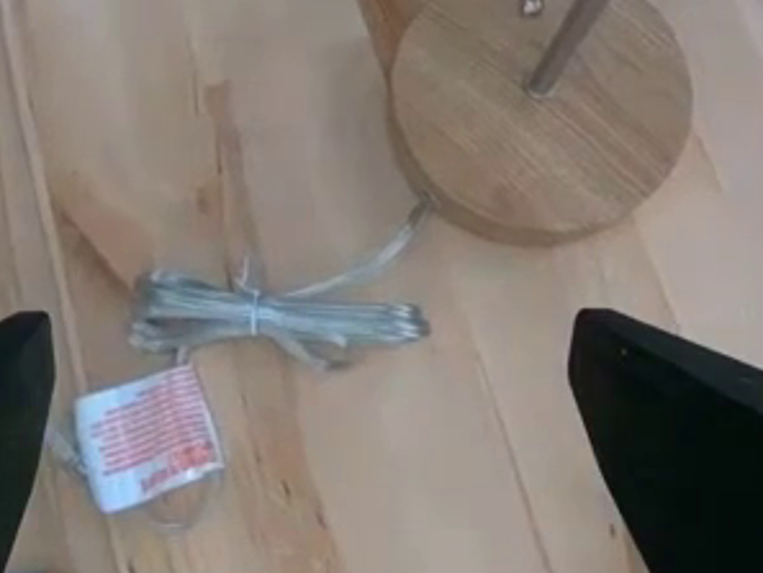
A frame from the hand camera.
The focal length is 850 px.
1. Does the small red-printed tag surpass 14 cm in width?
no
